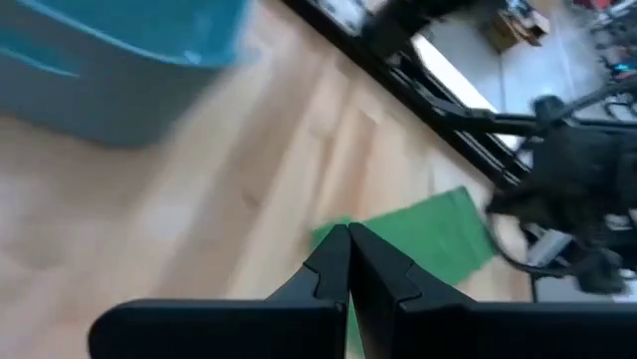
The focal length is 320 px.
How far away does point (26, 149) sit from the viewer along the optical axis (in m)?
0.183

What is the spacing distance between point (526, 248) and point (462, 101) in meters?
0.250

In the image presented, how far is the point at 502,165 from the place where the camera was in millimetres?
512

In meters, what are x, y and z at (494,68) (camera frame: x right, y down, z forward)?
(1.660, -1.090, 3.063)

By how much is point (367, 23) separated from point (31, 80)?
0.331m

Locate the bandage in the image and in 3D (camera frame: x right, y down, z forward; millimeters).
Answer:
(437,231), at (138, 58, 380)

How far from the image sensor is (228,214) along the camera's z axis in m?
0.240

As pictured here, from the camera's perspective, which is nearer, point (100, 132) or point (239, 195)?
point (100, 132)

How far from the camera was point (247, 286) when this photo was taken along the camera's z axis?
0.231 metres

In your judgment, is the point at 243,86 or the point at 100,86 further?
the point at 243,86

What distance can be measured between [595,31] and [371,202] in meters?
6.416

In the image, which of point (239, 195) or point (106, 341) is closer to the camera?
point (106, 341)

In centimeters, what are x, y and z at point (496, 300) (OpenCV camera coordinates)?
(23.4, 15.7, 42.6)

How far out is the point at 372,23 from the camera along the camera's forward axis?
0.369m

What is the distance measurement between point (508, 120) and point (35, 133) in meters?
0.477

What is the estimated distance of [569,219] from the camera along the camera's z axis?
27.0 cm

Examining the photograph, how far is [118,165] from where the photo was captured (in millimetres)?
209

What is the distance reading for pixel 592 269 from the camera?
24.7cm
